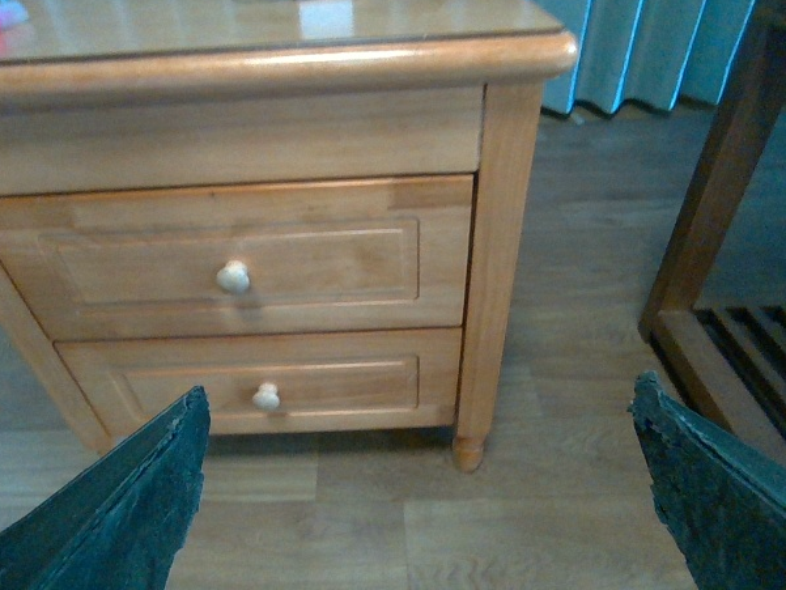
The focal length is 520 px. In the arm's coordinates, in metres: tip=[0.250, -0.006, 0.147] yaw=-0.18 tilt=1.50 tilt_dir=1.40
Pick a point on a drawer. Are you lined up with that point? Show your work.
Drawer: pixel (389, 380)
Where the gripper would land if it went straight down: below the picture
Error right in the picture ≈ -0.009 m
Error up in the picture ≈ 0.295 m
Picture right, in the arm's axes = (cos(yaw), sin(yaw)) = (cos(-0.18), sin(-0.18)) = (0.984, -0.179)
Picture up, in the arm's axes = (-sin(yaw), cos(yaw)) = (0.179, 0.984)
Move = error right × picture right + error up × picture up = -0.009 × (0.984, -0.179) + 0.295 × (0.179, 0.984) = (0.044, 0.292) m
Goal = tip + move = (0.250, -0.006) + (0.044, 0.292) = (0.294, 0.286) m
Length of the move = √(0.044² + 0.292²) = 0.295 m
Lined up (within 0.02 m)? 0.295 ≥ 0.02, so no
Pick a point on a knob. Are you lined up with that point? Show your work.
Knob: pixel (232, 279)
Where the gripper would land if it went straight down: below the picture
Error right in the picture ≈ -0.126 m
Error up in the picture ≈ 0.269 m
Picture right, in the arm's axes = (cos(yaw), sin(yaw)) = (cos(-0.18), sin(-0.18)) = (0.984, -0.179)
Picture up, in the arm's axes = (-sin(yaw), cos(yaw)) = (0.179, 0.984)
Move = error right × picture right + error up × picture up = -0.126 × (0.984, -0.179) + 0.269 × (0.179, 0.984) = (-0.076, 0.287) m
Goal = tip + move = (0.250, -0.006) + (-0.076, 0.287) = (0.174, 0.281) m
Length of the move = √((-0.076)² + 0.287²) = 0.297 m
Lined up (within 0.02 m)? 0.297 ≥ 0.02, so no
